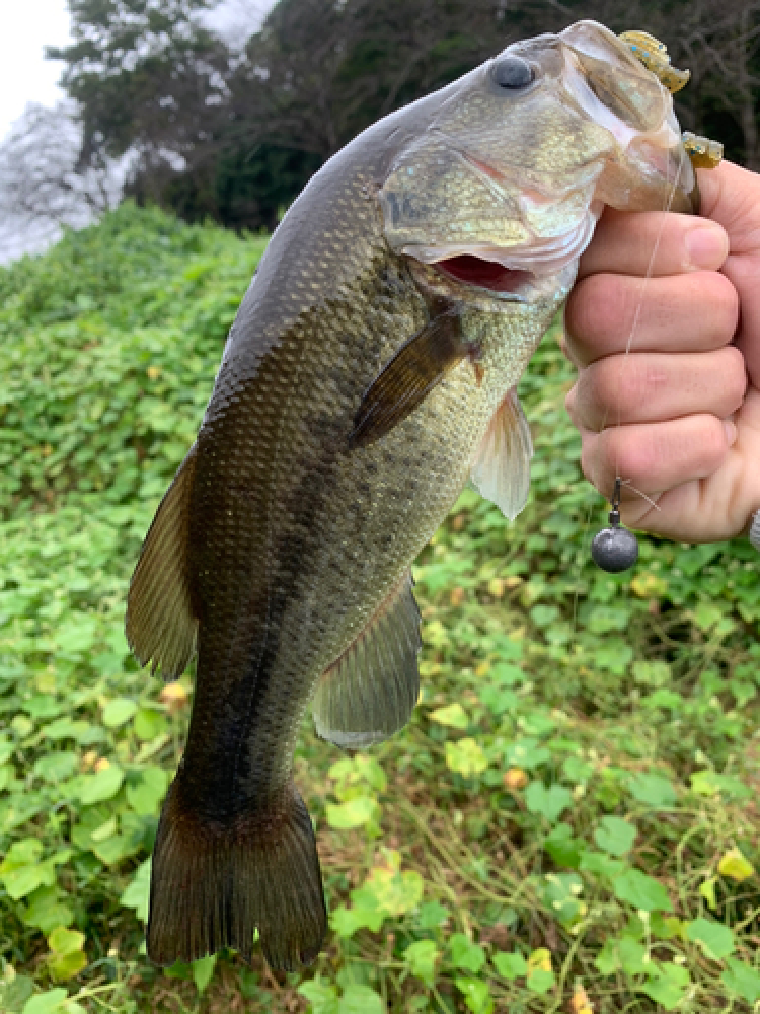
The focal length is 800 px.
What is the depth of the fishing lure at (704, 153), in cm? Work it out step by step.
Endpoints: (650, 33), (619, 571)
Real size ≈ 13.3 cm
Apparent size = √((650 − 619)² + (571 − 33)²) = 539 px
Distance = focal length × real size ÷ apparent size = 800 × 13.3 ÷ 539 = 19.7 cm
